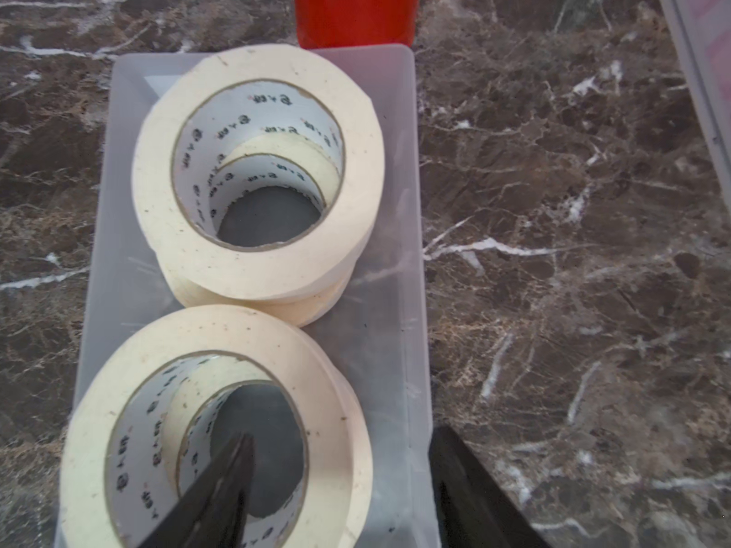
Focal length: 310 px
forward gap from fingertips along the gripper's pointing direction to the red cup	18 centimeters
wrist-cam vertical offset from the tool axis to the red cup	Up: 13 centimeters
fingertip approach offset of the storage box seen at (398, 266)	13 centimeters
